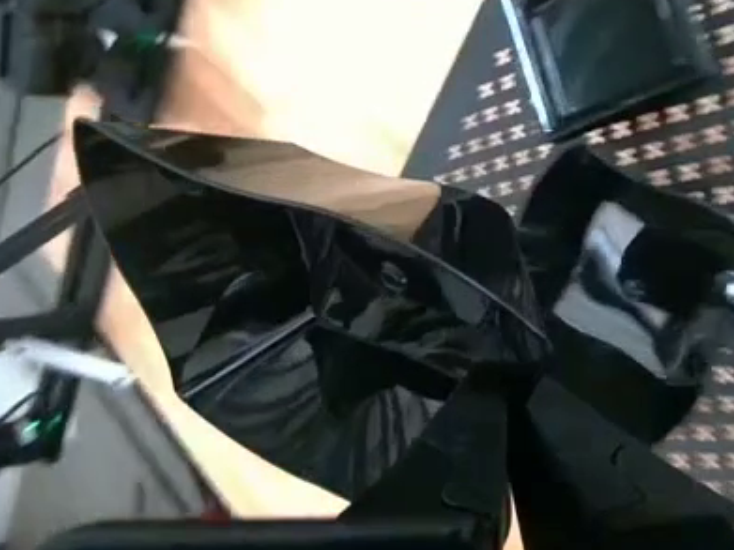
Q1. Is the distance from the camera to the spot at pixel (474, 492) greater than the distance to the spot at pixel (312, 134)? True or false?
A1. false

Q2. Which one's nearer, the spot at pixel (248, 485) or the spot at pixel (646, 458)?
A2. spot at pixel (646, 458)

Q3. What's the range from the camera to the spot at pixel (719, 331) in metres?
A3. 0.211

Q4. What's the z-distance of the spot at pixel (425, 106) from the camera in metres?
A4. 0.481

